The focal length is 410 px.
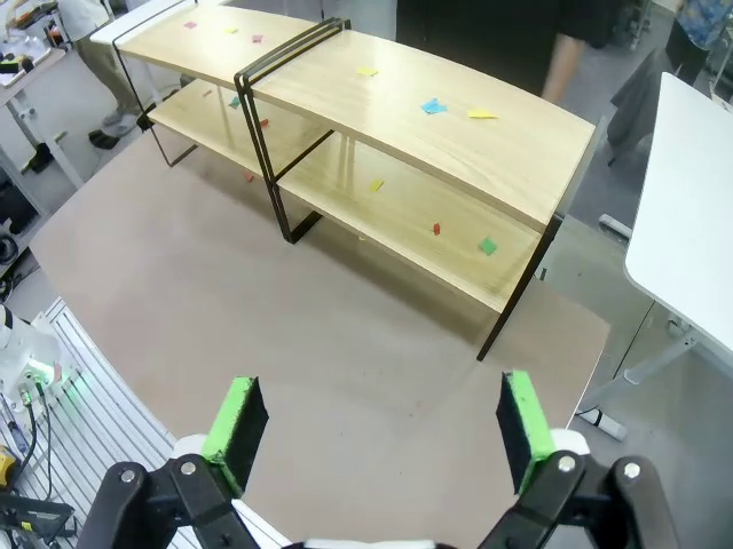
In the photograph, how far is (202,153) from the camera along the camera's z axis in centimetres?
91.3

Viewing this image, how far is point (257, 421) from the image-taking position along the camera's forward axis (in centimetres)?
13.0

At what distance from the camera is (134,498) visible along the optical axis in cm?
7.9

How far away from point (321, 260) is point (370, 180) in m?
0.19

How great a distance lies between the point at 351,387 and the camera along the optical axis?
0.63m

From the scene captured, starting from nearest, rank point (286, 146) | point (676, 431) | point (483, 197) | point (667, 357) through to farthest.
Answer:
point (483, 197)
point (286, 146)
point (667, 357)
point (676, 431)

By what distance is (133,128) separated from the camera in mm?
2310

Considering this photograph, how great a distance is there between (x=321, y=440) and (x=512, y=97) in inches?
21.23

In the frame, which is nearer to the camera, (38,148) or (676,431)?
(676,431)

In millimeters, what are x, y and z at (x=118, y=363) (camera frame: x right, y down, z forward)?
(-453, 146, 649)

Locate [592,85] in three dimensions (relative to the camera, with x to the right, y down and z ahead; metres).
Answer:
(1.662, -1.463, 2.498)

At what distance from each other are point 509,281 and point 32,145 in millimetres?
3473

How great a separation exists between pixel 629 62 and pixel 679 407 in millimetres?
2996

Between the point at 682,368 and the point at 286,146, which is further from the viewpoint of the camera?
the point at 682,368

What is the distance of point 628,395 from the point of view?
1.39m

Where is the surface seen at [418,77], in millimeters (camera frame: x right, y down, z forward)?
(63, -256, 470)

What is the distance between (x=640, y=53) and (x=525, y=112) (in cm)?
395.7

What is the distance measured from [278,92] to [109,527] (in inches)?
19.44

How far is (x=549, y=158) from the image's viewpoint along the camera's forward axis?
0.39m

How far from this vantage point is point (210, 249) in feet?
2.50

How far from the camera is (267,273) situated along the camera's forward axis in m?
0.73

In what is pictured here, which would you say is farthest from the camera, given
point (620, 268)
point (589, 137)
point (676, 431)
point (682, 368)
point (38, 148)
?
point (38, 148)

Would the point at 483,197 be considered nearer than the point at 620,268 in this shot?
Yes
